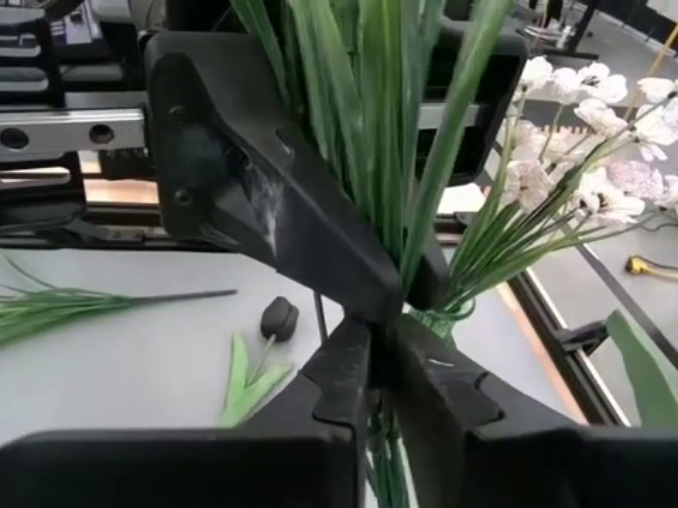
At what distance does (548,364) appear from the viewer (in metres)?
0.488

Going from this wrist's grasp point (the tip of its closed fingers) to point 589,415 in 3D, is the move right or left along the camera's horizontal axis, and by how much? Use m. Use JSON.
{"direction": "right", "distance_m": 0.237}

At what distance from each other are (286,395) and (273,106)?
0.258 feet

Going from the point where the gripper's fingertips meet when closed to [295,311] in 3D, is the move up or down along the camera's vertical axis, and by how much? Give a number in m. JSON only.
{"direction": "down", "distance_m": 0.039}

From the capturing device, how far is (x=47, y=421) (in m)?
0.354

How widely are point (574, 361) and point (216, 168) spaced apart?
0.475 m

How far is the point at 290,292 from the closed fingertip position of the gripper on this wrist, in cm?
39.5

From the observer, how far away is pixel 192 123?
0.119 meters

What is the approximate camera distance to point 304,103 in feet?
0.396

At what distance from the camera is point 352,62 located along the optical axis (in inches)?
4.28

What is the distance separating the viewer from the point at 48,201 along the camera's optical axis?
0.437 ft

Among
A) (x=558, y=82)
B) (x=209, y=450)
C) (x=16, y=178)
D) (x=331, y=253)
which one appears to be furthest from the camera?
(x=558, y=82)

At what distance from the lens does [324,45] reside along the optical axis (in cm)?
10.7

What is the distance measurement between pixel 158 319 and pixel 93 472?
44.1cm

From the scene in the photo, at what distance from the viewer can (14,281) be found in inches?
17.30

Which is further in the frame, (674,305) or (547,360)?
(674,305)

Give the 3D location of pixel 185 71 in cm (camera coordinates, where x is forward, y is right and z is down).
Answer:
(11.3, -3.8, -4.6)

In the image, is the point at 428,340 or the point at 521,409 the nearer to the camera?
the point at 521,409

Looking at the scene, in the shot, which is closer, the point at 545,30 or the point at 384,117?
the point at 384,117

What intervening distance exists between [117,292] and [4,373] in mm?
115

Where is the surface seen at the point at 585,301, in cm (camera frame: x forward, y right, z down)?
(194.6, 104.8, 20.1)

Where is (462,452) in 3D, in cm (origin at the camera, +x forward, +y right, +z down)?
(6.4, 1.7, 2.8)

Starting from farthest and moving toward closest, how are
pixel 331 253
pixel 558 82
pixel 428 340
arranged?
1. pixel 558 82
2. pixel 331 253
3. pixel 428 340

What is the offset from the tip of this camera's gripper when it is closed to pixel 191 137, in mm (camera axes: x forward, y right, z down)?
(11, -49, -50)

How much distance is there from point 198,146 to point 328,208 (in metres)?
0.043

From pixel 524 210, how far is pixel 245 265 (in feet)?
1.312

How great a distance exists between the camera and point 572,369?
474 millimetres
